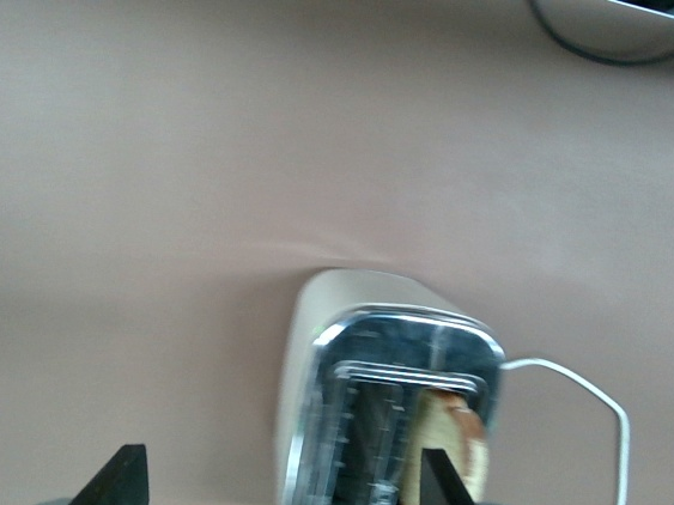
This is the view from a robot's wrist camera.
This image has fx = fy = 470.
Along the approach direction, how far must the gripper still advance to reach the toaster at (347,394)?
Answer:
17.4 centimeters more.
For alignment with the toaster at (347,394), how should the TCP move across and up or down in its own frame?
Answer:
Go 3.4 centimeters to the right and 3.8 centimeters down.
